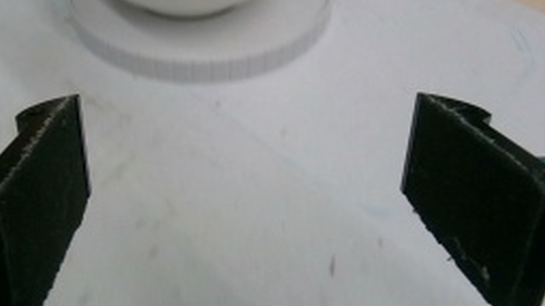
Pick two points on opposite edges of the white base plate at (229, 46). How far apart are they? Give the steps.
Physical size ≈ 14.7 cm
Edge pixels: (77, 30), (328, 6)
Size in pixels = √((328 − 77)² + (30 − 6)²) = 252 px
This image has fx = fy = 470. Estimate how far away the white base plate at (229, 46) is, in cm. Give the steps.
Depth = focal length × physical size / size in pixels = 470 × 14.7 / 252 = 27.4 cm
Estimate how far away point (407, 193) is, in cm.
11.8
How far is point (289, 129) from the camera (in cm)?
23.1
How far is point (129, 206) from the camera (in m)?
0.204
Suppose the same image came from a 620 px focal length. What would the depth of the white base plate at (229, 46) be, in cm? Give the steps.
Depth = focal length × physical size / size in pixels = 620 × 14.7 / 252 = 36.2 cm
